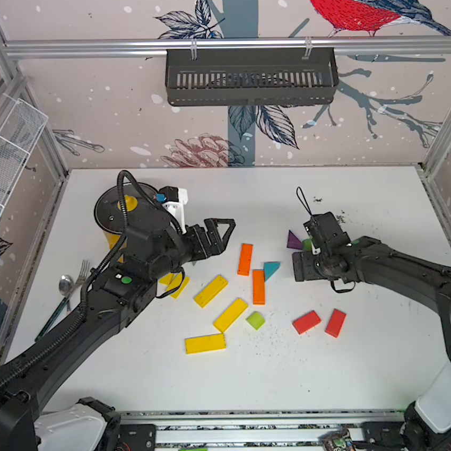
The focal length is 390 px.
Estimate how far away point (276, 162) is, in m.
1.259
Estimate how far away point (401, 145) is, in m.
1.215
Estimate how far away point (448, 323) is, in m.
0.494
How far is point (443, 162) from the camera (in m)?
1.209
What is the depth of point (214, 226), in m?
0.693
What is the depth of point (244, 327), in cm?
90.4
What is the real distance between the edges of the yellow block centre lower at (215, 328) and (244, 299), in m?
0.096
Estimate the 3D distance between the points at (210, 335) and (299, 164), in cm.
63.3
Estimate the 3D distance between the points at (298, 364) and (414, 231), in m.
0.517
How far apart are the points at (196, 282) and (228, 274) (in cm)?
8.6
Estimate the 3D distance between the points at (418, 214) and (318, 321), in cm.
47.2
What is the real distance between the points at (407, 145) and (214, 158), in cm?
61.0
